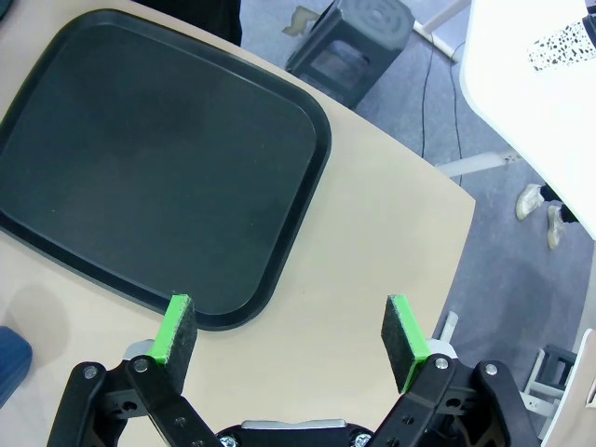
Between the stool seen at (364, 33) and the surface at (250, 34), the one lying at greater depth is the surface at (250, 34).
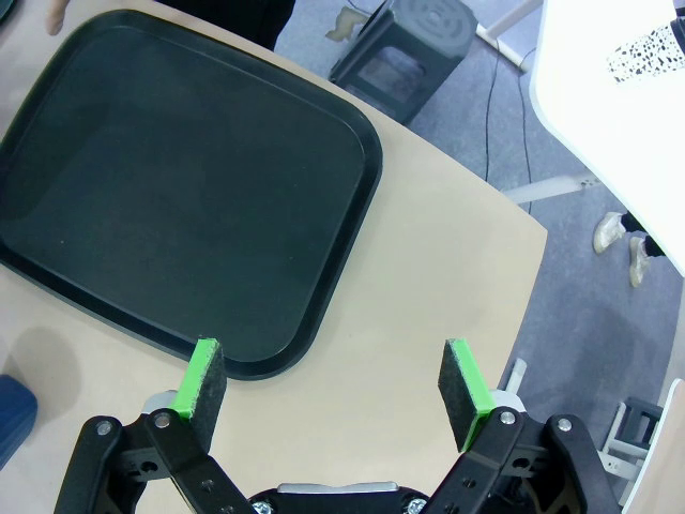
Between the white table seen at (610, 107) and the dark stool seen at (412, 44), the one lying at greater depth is the dark stool.
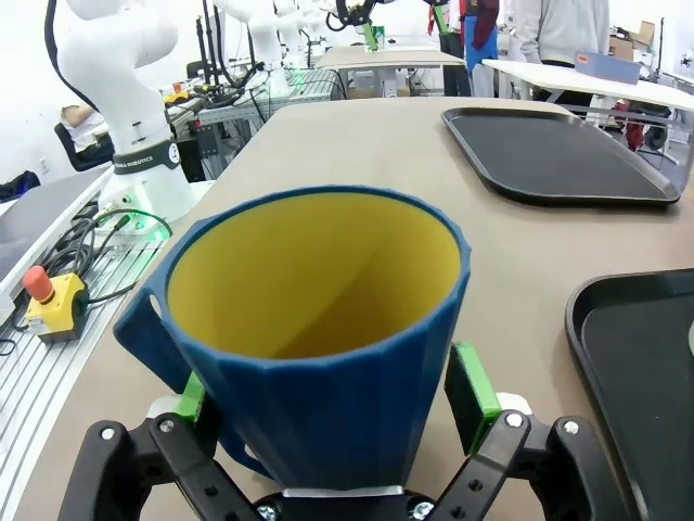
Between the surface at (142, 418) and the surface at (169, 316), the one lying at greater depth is the surface at (142, 418).
